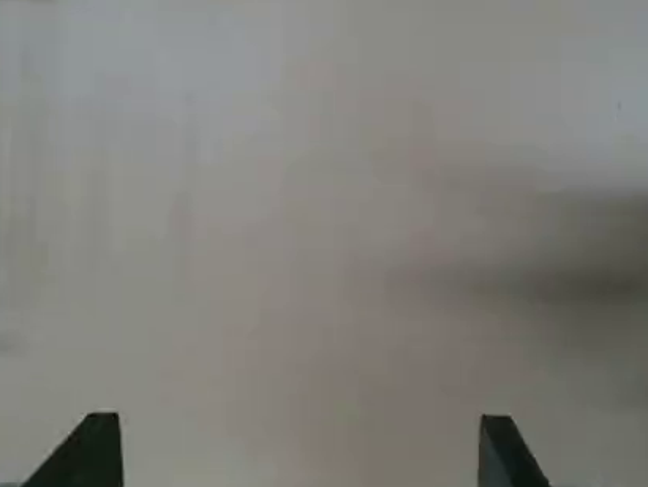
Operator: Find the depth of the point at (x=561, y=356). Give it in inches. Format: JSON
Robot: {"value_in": 22.6}
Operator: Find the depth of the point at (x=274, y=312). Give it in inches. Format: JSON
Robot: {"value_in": 22.7}
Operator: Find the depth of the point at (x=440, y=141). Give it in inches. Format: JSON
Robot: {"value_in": 21.2}
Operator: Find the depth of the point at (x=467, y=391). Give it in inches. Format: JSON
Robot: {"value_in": 23.0}
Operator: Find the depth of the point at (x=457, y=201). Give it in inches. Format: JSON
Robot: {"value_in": 21.6}
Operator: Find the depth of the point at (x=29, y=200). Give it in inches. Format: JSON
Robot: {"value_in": 22.1}
